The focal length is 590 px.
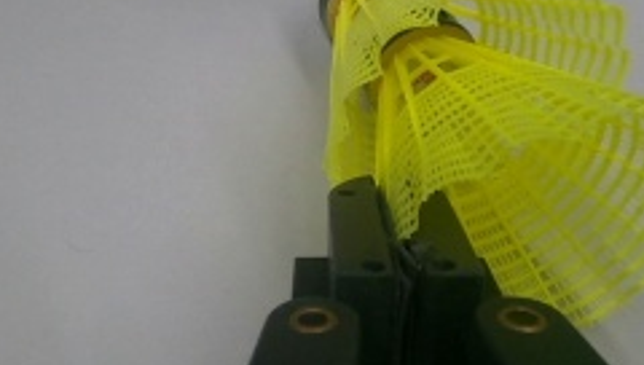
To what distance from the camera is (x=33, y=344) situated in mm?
118

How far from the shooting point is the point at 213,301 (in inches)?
4.87

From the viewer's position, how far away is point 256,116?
0.496 feet

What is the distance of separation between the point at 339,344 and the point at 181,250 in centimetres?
7.2

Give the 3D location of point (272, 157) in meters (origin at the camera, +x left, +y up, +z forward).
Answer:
(0.012, 0.006, 0.144)

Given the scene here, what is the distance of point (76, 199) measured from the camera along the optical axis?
136mm

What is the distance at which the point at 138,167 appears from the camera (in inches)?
5.58

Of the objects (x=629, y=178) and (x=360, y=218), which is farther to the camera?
(x=629, y=178)

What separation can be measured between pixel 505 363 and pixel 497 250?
5.7cm

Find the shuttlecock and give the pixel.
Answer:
[489, 135]

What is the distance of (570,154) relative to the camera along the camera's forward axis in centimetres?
12.1

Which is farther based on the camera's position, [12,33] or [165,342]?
[12,33]

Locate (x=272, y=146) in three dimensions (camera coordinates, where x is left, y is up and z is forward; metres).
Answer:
(0.012, 0.009, 0.146)

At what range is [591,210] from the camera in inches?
4.71

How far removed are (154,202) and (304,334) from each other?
79 mm

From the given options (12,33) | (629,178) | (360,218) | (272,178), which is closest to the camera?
(360,218)

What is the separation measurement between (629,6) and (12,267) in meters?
0.19

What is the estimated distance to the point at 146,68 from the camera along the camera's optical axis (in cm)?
15.9
